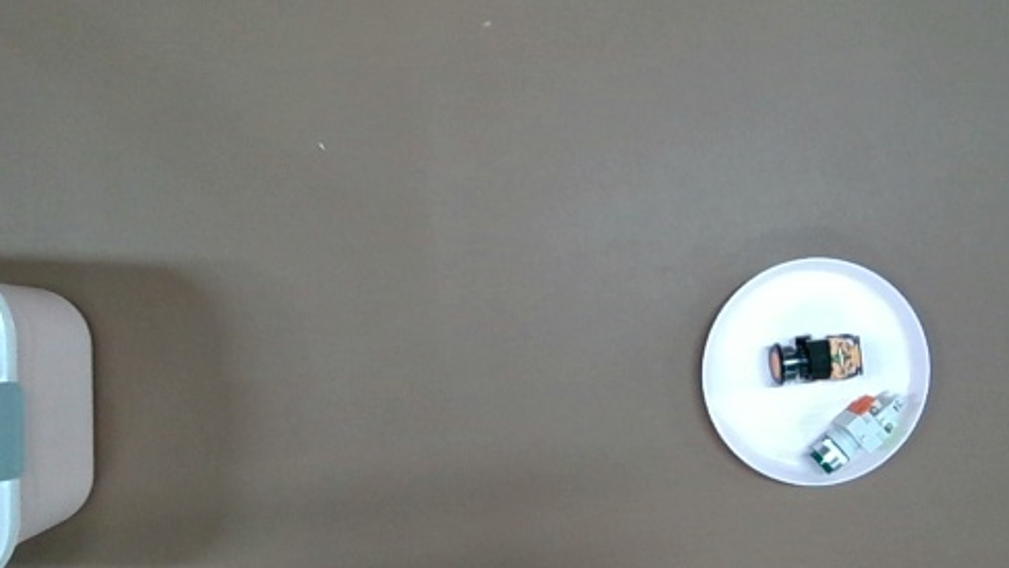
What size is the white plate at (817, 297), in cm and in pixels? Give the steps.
Actual span ~ 18.5 cm
Edge pixels: (816, 260), (816, 486)
Span in pixels = 486 - 260 = 226 px
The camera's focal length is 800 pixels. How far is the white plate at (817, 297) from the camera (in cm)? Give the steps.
Depth = focal length * actual span / span in pixels = 800 * 18.5 / 226 = 65.5 cm
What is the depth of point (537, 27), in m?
0.649
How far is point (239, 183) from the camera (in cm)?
66.0
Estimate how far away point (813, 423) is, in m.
0.665
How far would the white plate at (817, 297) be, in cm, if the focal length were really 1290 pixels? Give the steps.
Depth = focal length * actual span / span in pixels = 1290 * 18.5 / 226 = 105.6 cm
